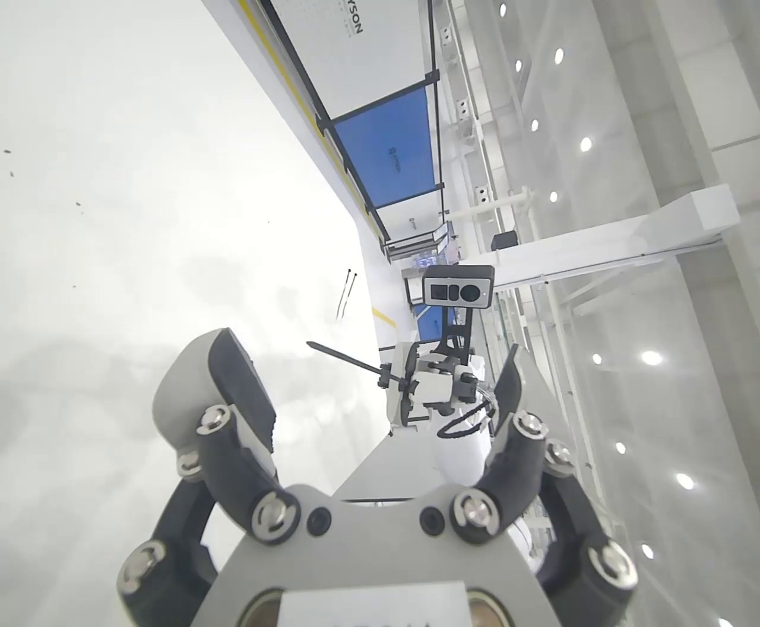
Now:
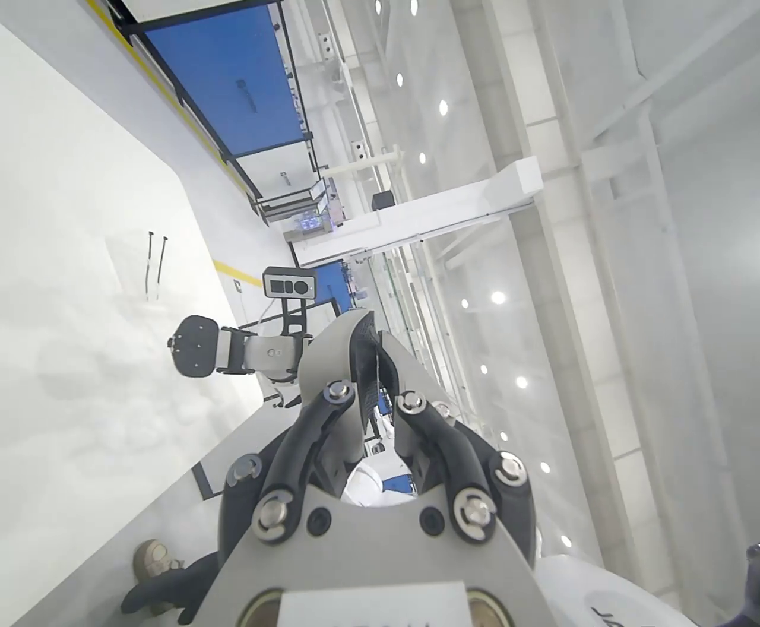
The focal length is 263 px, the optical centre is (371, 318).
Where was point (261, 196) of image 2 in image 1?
[389, 239]
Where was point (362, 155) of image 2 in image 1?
[485, 199]
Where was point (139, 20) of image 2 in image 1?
[331, 118]
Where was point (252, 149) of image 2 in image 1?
[391, 200]
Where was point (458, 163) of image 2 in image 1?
[603, 200]
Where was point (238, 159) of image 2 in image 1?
[378, 209]
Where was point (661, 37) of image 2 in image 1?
out of view
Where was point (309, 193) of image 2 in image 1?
[431, 235]
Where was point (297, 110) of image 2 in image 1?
[434, 165]
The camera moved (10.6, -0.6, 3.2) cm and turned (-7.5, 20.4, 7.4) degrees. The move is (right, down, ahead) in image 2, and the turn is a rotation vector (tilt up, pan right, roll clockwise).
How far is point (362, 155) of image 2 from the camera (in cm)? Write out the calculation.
In image 1: (485, 199)
Lens distortion: small
Corrected for the turn = (485, 199) rotated by (7.5, -20.4, -7.4) degrees = (371, 158)
Parallax in x = 371 − 362 = 9 px, too small to triangulate
Depth ≈ 383.3 cm
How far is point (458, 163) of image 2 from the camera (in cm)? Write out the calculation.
In image 1: (603, 200)
Lens distortion: small
Corrected for the turn = (603, 200) rotated by (7.5, -20.4, -7.4) degrees = (466, 164)
Parallax in x = 466 − 458 = 8 px, too small to triangulate
Depth ≈ 345.8 cm
